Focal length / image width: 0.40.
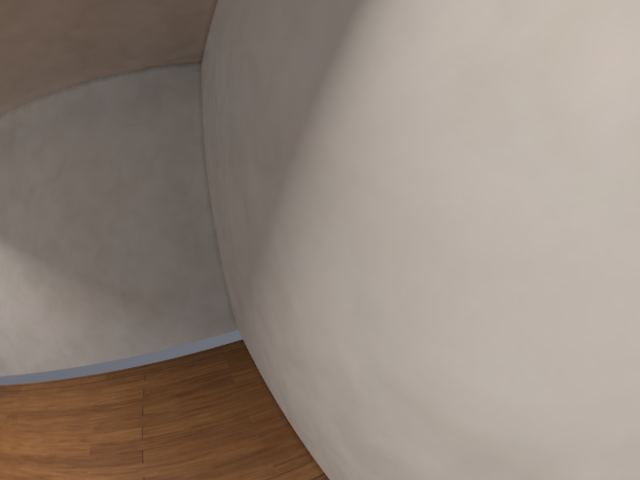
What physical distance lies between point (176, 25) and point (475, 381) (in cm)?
282.7

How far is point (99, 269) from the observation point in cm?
213.6

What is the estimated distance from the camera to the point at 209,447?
1377 millimetres

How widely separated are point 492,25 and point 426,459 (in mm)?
721

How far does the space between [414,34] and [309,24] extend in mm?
313

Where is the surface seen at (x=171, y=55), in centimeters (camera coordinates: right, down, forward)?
(-160.0, -198.7, 192.3)

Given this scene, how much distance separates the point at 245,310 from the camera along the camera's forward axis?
196.9 cm

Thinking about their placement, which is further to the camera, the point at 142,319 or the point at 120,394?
the point at 142,319

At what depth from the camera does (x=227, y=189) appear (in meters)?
1.57

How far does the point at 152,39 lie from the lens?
1511mm

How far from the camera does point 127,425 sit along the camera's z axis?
140.2 cm

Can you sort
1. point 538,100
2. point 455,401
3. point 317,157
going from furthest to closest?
point 317,157, point 455,401, point 538,100

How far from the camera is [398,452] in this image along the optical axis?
453 millimetres

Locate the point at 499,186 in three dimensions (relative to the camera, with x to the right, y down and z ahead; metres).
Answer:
(0.186, -0.055, 0.216)

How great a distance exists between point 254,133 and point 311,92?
452 millimetres

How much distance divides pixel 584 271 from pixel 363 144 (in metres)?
0.35

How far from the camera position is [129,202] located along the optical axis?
2240 mm

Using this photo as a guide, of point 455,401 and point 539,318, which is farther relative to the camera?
point 455,401

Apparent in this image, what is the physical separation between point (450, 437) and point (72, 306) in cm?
361.1

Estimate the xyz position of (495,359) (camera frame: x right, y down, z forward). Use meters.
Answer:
(0.219, 0.149, 0.242)

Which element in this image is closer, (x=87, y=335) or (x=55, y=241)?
(x=55, y=241)

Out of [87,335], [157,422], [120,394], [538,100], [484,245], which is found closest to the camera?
[538,100]

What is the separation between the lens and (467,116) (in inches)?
8.89
